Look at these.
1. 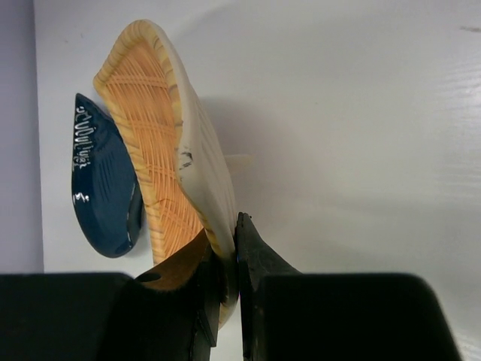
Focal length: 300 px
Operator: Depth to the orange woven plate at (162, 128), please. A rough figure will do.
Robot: 191 millimeters
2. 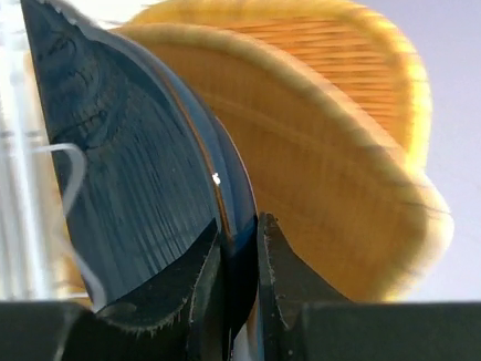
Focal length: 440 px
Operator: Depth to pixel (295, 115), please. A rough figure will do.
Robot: 190 millimeters
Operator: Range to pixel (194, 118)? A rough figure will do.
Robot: 141 millimeters
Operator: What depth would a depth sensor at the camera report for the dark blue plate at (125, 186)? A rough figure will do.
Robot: 176 millimeters
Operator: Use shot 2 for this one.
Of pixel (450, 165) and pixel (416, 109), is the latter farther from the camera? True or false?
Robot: False
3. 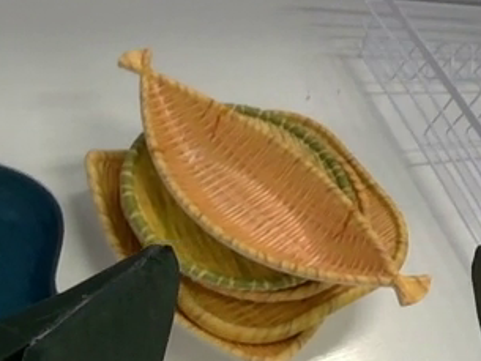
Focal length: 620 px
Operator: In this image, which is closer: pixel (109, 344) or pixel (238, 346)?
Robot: Pixel (109, 344)
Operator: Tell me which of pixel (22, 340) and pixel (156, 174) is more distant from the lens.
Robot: Pixel (156, 174)
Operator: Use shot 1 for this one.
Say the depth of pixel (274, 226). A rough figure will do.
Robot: 243 millimeters
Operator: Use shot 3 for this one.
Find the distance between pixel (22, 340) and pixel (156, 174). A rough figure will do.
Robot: 378 millimeters
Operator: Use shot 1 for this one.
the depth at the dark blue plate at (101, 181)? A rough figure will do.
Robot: 366 millimeters
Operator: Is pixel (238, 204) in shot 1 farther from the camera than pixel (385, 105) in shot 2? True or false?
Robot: True
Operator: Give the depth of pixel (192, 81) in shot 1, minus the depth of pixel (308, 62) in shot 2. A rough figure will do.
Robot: 53 millimeters
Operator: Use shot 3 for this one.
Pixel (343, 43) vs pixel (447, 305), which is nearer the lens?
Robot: Pixel (447, 305)
